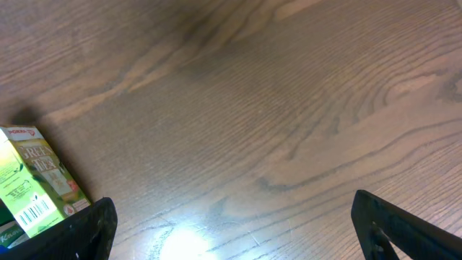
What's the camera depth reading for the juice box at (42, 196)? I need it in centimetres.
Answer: Estimated at 23.5 centimetres.
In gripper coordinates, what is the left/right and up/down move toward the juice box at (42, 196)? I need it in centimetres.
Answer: It's 19.0 centimetres to the left and 8.9 centimetres down.
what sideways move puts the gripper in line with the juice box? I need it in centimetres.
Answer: Around 19.0 centimetres to the left.
